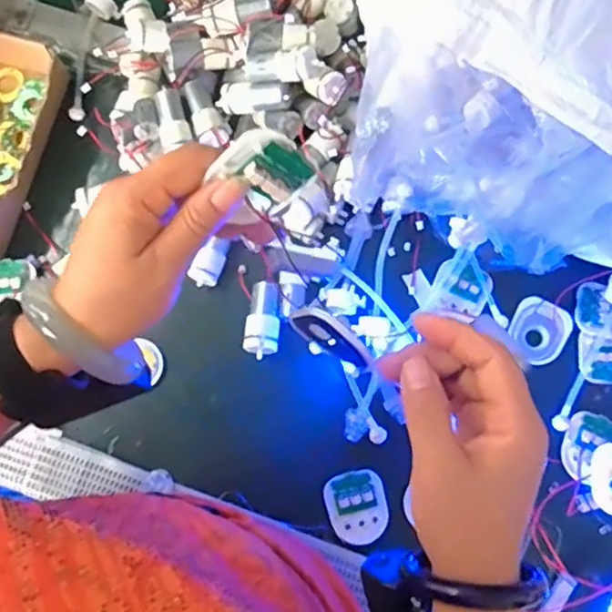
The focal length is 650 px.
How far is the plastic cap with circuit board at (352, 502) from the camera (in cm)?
55.5
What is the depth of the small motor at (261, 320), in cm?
57.9
